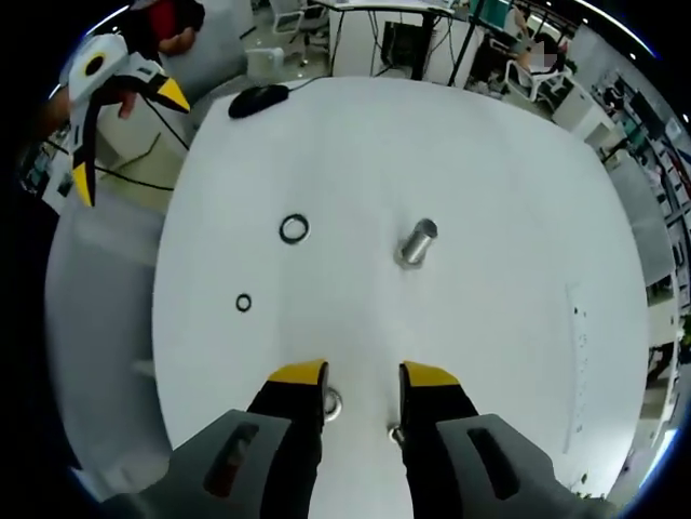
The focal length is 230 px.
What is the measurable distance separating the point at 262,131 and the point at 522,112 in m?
0.60

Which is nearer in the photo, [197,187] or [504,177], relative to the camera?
[197,187]

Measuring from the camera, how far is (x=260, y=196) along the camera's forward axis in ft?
0.81

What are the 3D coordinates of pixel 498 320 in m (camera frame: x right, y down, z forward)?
(0.161, 0.063, 0.214)

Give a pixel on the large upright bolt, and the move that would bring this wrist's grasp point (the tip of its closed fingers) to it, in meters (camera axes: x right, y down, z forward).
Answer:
(416, 243), offset (0.047, -0.079, 0.058)

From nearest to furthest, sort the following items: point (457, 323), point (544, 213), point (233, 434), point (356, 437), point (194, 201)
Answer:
point (233, 434) < point (356, 437) < point (457, 323) < point (194, 201) < point (544, 213)

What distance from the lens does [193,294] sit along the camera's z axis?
0.684 ft

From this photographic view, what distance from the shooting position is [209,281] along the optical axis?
214 mm

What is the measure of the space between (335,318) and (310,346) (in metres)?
0.04

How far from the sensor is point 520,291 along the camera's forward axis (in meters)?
0.23

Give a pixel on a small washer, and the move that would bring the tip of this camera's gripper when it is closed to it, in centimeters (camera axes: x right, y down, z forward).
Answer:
(245, 304), offset (-11.2, -2.2, 8.4)

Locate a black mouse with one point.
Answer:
[257,100]

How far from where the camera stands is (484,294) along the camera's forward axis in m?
0.22

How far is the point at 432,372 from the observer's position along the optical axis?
0.290ft

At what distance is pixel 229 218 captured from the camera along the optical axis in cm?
23.6

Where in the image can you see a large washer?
[294, 227]

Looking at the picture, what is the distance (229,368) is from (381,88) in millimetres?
479

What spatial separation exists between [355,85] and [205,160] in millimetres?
287

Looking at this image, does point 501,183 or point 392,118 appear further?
point 392,118

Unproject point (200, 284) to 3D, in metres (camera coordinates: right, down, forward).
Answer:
(-0.169, 0.023, 0.212)

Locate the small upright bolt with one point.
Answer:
(396,436)

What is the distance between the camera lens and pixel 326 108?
29.8 centimetres
